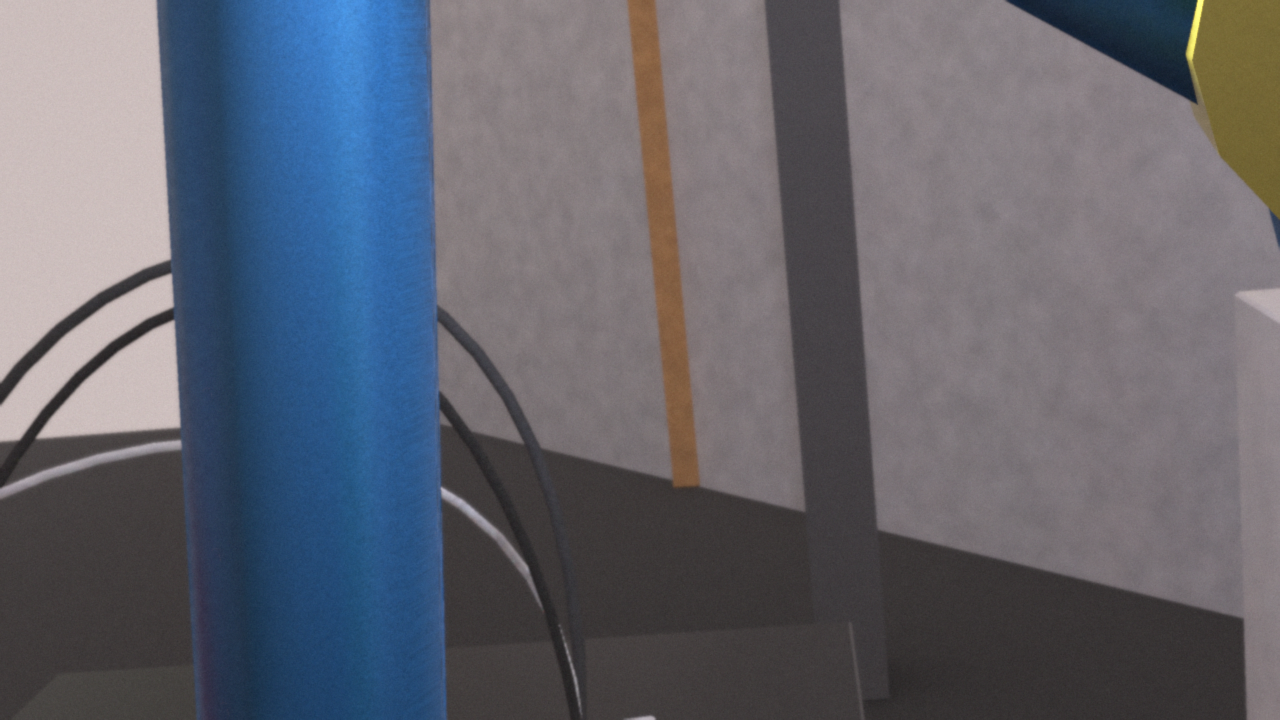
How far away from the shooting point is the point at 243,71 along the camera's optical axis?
0.50 meters

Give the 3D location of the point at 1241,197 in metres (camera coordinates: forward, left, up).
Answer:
(2.826, -0.975, 0.264)

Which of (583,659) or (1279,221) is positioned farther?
(583,659)

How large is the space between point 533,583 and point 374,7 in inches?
17.41

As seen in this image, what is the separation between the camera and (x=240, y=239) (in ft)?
1.68

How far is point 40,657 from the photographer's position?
338.0 centimetres

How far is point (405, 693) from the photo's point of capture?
0.56 m

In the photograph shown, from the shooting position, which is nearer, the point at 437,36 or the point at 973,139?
the point at 973,139

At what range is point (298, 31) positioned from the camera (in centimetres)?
49.8

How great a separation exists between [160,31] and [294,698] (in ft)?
0.68

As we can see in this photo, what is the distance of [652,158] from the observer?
3980 millimetres

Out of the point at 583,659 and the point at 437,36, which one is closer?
the point at 583,659

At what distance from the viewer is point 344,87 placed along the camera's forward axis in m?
0.51

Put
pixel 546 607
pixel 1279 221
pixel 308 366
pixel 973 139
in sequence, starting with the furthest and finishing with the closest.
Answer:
pixel 973 139
pixel 546 607
pixel 308 366
pixel 1279 221

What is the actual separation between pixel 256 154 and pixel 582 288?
3852mm

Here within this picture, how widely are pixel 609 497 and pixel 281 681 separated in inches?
140.86

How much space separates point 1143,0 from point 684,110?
349.5cm

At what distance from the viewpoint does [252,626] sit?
53.9cm

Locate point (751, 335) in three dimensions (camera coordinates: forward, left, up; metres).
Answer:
(3.871, -0.248, 0.054)

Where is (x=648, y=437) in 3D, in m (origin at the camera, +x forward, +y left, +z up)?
(4.256, -0.021, -0.189)

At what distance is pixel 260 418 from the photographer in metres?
0.52

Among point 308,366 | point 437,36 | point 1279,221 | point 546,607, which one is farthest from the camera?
point 437,36

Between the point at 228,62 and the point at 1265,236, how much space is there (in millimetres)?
2567
